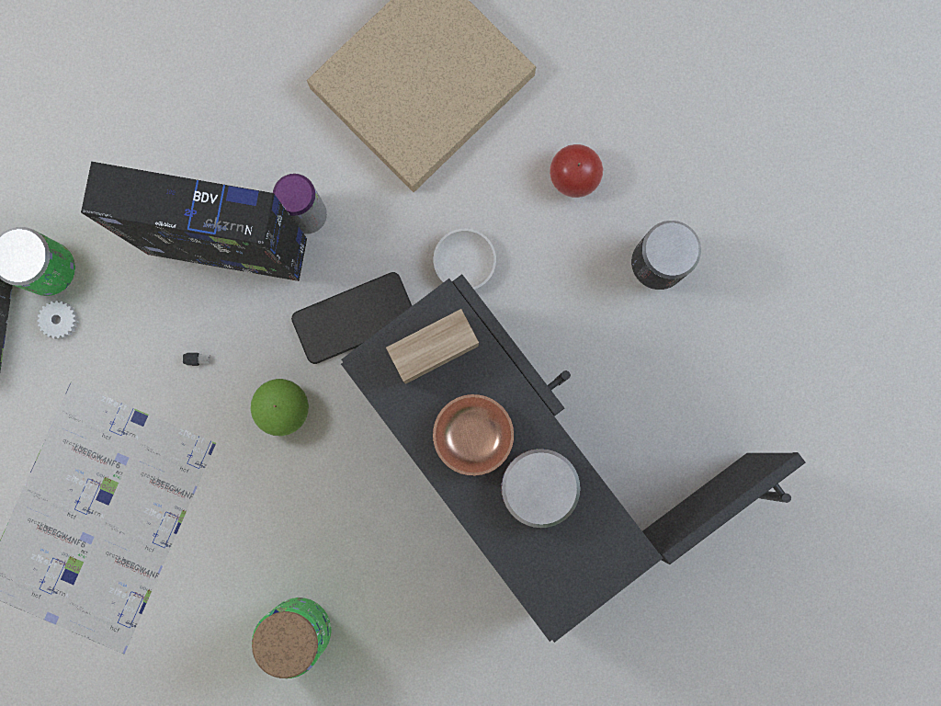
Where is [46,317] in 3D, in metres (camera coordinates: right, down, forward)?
(-0.558, -0.047, 1.626)

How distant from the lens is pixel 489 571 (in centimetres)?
161.7

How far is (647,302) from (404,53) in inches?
18.13

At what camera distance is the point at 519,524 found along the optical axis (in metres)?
1.37

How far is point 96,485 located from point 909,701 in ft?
3.60

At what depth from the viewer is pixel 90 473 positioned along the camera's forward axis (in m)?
1.62

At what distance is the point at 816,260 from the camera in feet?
5.42

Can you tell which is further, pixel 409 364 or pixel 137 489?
pixel 137 489

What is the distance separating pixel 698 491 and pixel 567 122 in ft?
1.71

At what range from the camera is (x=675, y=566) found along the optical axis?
1.62 metres

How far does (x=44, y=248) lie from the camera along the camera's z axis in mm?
1539

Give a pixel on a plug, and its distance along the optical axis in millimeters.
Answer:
[196, 358], 1626 millimeters

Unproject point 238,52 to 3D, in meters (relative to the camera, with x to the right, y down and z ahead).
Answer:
(-0.314, -0.406, 1.673)

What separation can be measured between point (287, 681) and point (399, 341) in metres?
0.54

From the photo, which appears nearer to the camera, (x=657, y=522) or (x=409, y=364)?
(x=409, y=364)

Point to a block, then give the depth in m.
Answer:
[433, 347], 1.335 m

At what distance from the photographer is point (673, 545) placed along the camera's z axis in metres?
1.37

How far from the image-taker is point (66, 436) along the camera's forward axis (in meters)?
1.63
